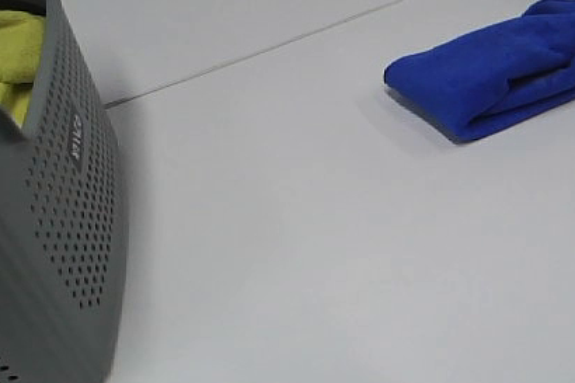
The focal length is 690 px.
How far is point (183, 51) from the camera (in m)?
0.75
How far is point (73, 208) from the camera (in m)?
0.45
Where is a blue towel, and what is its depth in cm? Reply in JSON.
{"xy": [497, 76], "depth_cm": 54.8}
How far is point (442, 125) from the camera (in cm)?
58.9
